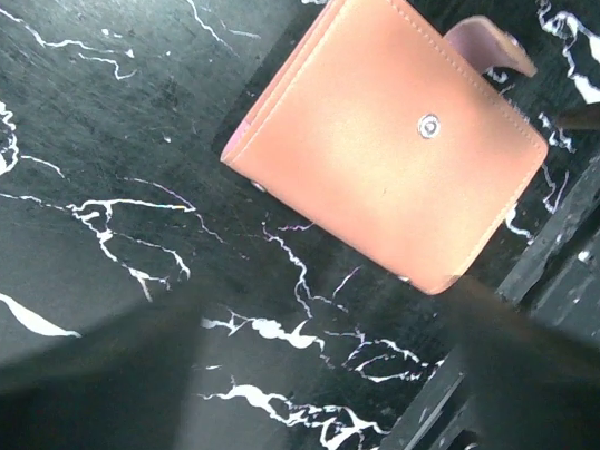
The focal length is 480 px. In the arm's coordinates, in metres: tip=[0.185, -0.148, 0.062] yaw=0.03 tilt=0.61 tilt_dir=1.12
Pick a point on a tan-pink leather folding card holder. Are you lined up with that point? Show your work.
Tan-pink leather folding card holder: at (379, 138)
Where the gripper would land if lowered straight down: (291, 232)
Offset right in the image ≈ 0.028 m
Offset up in the image ≈ 0.039 m
Image right, in the arm's axes = (cos(yaw), sin(yaw)) = (cos(0.03), sin(0.03)) = (1.000, 0.030)
Image up, in the arm's axes = (-sin(yaw), cos(yaw)) = (-0.030, 1.000)
Move = offset right × image right + offset up × image up = 0.028 × (1.000, 0.030) + 0.039 × (-0.030, 1.000) = (0.027, 0.040) m
New position = tip + move = (0.185, -0.148) + (0.027, 0.040) = (0.212, -0.108) m
Length of the move = √(0.027² + 0.040²) = 0.048 m
Lined up (within 0.02 m)? 0.048 ≥ 0.02, so no
